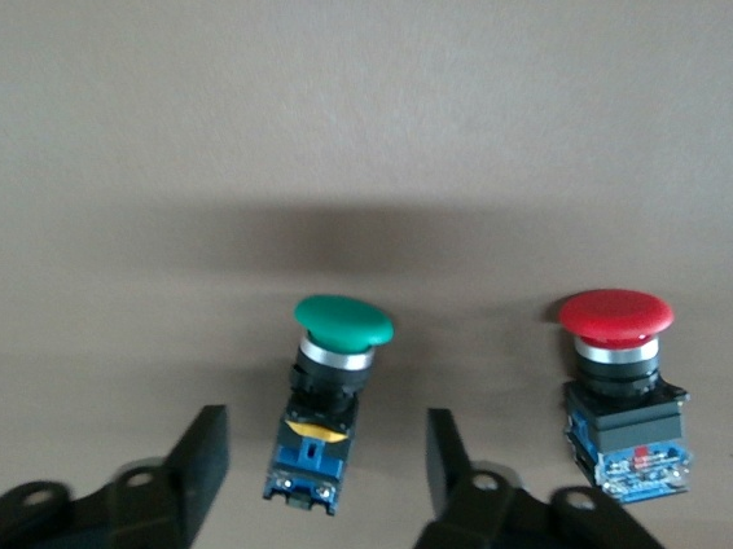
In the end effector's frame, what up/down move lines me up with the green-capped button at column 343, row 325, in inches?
Up: 1.1 inches.
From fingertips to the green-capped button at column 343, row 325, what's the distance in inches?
About 1.7 inches.
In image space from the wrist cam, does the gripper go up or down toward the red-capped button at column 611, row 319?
Up.
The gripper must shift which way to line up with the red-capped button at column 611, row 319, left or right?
Right.
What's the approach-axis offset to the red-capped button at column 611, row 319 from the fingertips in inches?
About 0.9 inches.
